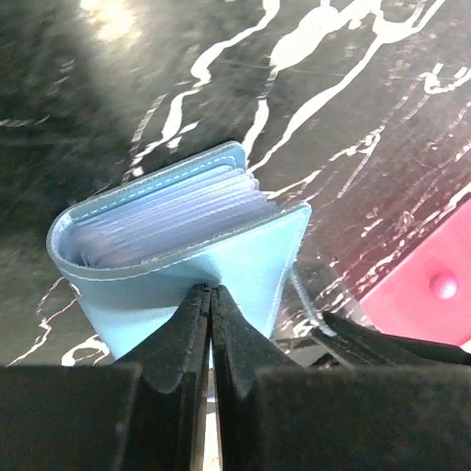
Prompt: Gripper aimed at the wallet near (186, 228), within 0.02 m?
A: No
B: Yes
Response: A

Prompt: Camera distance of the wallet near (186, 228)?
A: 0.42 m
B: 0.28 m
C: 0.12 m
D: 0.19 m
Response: C

